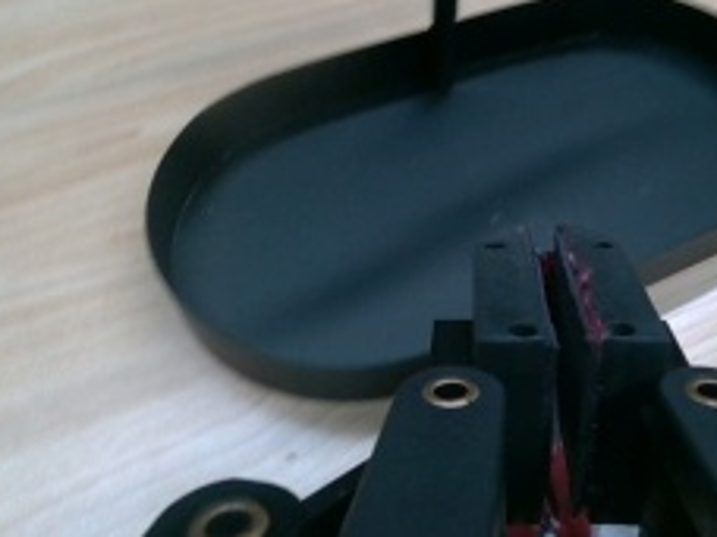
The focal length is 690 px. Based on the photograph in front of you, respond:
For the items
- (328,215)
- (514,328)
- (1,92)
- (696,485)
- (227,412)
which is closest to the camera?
(696,485)

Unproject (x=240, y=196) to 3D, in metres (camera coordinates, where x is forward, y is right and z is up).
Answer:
(0.307, -0.049, 0.032)

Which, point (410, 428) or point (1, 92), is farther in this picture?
point (1, 92)

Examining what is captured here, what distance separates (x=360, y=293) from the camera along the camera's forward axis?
0.276 metres

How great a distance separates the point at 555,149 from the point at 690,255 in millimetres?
83

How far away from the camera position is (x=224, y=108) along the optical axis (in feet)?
0.989

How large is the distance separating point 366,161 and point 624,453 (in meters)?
0.248

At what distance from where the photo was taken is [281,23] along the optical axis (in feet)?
1.241

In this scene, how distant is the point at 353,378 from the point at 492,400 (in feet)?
0.556

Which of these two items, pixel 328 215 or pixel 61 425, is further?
pixel 328 215

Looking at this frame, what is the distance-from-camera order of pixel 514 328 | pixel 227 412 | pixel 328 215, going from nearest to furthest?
1. pixel 514 328
2. pixel 227 412
3. pixel 328 215

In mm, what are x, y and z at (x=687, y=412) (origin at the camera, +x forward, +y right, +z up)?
(63, 32, -14)

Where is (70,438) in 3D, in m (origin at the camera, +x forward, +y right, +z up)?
(0.255, -0.096, -0.058)

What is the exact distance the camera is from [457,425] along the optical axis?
65 millimetres

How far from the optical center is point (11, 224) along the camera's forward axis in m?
0.309

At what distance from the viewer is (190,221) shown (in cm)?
30.1

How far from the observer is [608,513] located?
81 mm

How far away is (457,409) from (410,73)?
0.286 meters

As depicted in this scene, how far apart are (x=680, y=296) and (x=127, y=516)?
0.219 metres

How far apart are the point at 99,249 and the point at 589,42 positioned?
0.863ft

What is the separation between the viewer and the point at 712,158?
1.001 feet

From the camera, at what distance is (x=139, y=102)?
34.7 cm

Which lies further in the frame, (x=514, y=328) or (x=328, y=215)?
(x=328, y=215)
